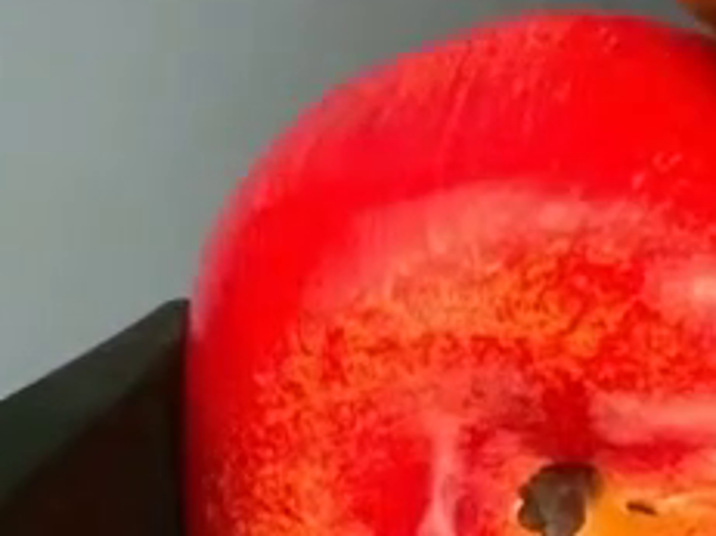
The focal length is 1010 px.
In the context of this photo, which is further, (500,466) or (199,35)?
(199,35)

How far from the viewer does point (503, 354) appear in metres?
0.079

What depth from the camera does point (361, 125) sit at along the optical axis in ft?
0.288

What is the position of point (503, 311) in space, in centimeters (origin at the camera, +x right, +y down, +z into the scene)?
(1.2, 0.3, 7.8)

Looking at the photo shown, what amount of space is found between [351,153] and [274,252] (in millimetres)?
11

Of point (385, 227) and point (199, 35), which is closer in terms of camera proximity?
point (385, 227)

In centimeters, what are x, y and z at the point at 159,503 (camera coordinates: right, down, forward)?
(-1.7, 2.0, 9.1)

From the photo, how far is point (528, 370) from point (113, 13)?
9.4cm

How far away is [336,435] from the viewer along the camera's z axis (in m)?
0.084

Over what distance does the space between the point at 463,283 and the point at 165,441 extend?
3.1 centimetres

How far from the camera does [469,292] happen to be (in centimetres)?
7.9

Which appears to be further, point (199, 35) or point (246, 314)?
point (199, 35)

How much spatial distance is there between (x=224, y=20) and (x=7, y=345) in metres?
0.065

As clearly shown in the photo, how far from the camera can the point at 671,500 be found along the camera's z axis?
0.263 ft

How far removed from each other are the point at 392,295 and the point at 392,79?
2.2 centimetres

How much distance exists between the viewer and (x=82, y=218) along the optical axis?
15.9 cm

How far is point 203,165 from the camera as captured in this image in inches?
6.05

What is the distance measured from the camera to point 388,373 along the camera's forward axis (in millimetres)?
81

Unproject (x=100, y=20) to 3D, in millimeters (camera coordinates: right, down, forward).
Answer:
(-37, -36, 147)

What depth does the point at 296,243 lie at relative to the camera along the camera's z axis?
0.085 meters

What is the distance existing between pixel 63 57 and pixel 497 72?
0.280 feet
